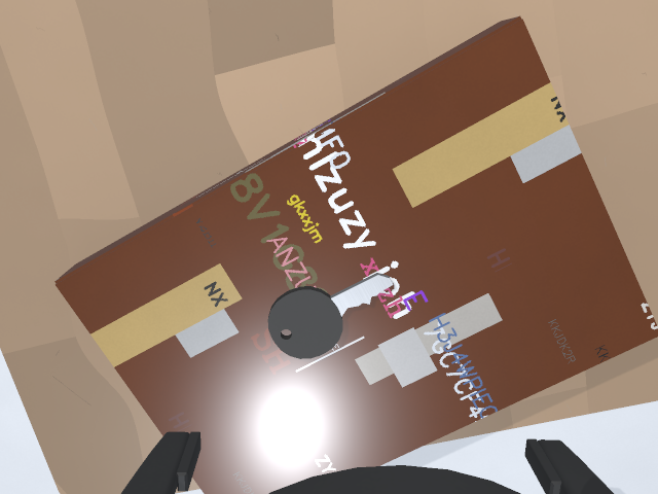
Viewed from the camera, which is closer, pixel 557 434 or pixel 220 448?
pixel 220 448

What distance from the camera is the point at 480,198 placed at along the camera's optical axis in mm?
206

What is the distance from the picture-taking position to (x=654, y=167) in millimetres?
227

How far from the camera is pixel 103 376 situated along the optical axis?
0.799 ft

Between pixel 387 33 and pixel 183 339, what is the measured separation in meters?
0.129

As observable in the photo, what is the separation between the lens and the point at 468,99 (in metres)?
0.197

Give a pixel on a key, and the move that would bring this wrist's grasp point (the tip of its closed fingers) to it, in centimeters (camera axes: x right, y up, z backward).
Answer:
(318, 315), offset (-1.1, 2.2, -7.1)

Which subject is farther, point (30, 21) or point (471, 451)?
point (471, 451)

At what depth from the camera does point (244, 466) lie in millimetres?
233

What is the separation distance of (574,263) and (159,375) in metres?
0.152

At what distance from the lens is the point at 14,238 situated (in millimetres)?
226

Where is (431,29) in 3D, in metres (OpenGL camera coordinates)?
(0.035, 0.075, -0.211)

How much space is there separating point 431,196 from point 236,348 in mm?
87

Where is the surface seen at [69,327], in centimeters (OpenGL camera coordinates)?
(-10.3, -3.2, -23.7)

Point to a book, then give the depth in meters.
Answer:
(342, 211), 0.206 meters

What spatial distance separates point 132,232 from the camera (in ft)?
0.740

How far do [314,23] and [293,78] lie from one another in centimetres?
2.0

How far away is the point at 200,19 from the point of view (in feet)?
0.679

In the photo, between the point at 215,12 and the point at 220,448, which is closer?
the point at 215,12
